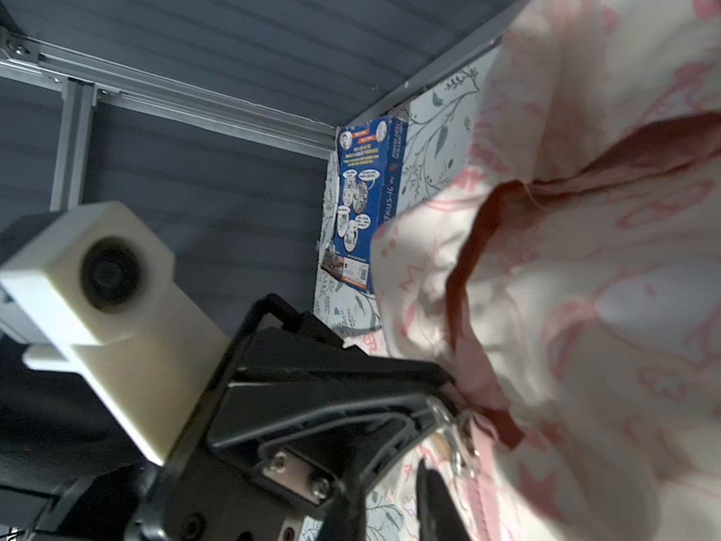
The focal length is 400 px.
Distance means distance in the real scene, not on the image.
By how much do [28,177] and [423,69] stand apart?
1.798ft

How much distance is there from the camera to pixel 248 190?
682 millimetres

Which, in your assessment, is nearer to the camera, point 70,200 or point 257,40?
point 257,40

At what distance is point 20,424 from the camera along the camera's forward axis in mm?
172

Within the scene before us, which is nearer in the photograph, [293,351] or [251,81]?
[293,351]

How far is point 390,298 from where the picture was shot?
166 millimetres

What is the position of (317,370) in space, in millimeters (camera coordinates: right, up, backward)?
(-14, -31, -135)

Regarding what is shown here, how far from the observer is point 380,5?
382mm

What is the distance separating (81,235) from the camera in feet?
0.376

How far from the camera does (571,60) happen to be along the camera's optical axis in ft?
0.498

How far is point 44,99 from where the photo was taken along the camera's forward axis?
0.591 meters

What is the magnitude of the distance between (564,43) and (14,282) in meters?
0.196

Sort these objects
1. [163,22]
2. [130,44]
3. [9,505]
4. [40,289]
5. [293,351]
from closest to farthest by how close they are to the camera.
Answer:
1. [40,289]
2. [293,351]
3. [9,505]
4. [163,22]
5. [130,44]

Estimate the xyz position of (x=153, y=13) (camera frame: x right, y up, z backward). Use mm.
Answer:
(-224, 262, -460)

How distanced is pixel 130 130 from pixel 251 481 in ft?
2.034

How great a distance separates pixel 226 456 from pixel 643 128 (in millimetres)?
176

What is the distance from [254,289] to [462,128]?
1.517ft

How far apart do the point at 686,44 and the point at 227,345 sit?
19.6 centimetres

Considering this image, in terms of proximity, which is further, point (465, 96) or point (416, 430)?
point (465, 96)

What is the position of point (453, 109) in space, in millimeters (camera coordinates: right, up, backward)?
(90, 144, -375)

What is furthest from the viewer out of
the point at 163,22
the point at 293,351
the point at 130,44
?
the point at 130,44

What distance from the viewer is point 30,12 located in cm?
48.9

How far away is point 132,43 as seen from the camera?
528mm
